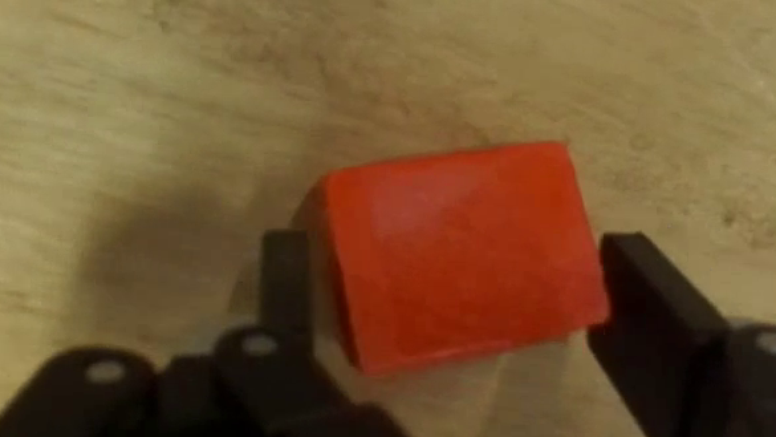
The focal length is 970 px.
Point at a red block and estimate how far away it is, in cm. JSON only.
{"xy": [464, 257], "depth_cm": 15.3}
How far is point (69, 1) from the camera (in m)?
0.164
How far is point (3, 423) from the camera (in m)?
0.106
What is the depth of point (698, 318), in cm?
13.4
